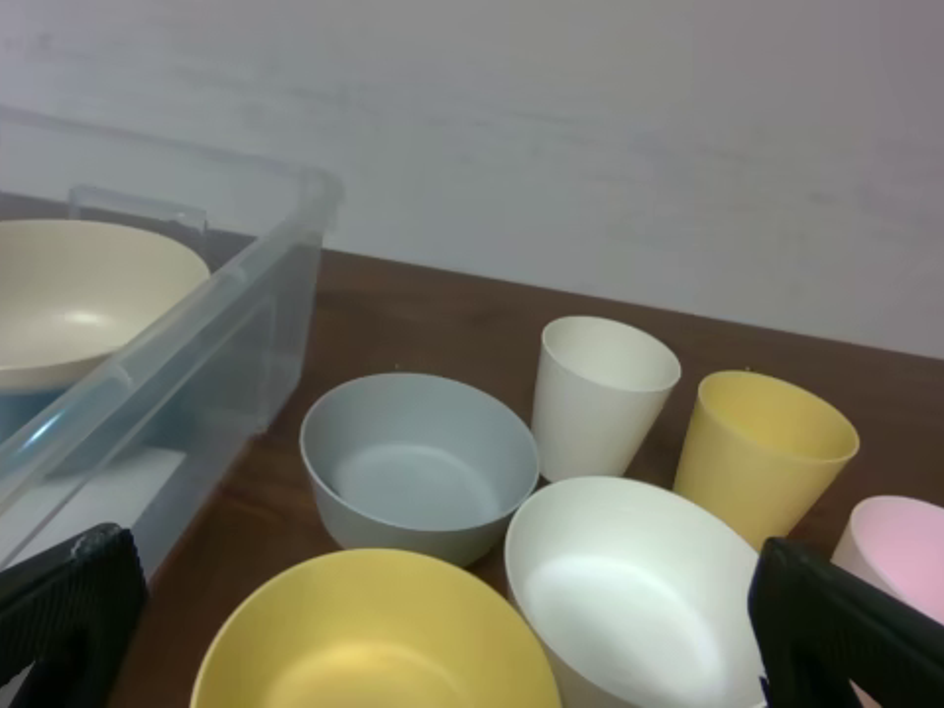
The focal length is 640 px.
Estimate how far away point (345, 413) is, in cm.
35.5
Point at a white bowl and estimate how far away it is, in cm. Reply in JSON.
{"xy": [632, 569], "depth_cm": 31.8}
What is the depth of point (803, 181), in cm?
54.6
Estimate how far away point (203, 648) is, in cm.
26.0
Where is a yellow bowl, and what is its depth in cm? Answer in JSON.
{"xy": [374, 630], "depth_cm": 26.2}
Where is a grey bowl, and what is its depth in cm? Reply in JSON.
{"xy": [417, 449], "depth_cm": 38.0}
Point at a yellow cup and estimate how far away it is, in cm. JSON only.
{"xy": [746, 465], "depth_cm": 30.0}
